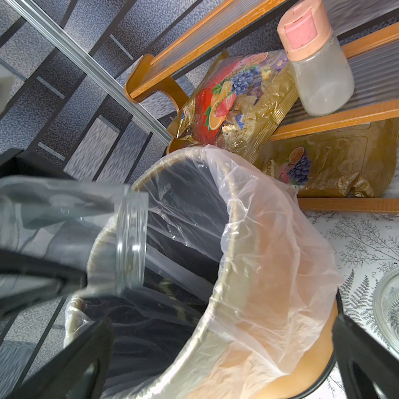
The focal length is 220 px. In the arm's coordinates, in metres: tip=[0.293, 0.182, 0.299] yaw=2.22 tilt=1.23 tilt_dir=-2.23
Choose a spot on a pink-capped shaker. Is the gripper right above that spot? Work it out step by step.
Pink-capped shaker: pixel (315, 61)
Spot straight below the gripper: (359, 373)
Error right in the image ≈ 0.086 m (as if seen from straight overhead; perspective puts the point's pixel left of the landing spot)
Error up in the image ≈ 0.250 m
Image right, in the arm's axes = (cos(yaw), sin(yaw)) = (cos(2.22), sin(2.22)) = (-0.605, 0.797)
Image up, in the arm's axes = (-sin(yaw), cos(yaw)) = (-0.797, -0.605)
Move = error right * image right + error up * image up = 0.086 * (-0.605, 0.797) + 0.250 * (-0.797, -0.605) = (-0.251, -0.083) m
New position = tip + move = (0.293, 0.182) + (-0.251, -0.083) = (0.042, 0.099) m
Length of the move = sqrt((-0.251)^2 + (-0.083)^2) = 0.264 m
Lined up (within 0.02 m)? 0.264 >= 0.02, so no
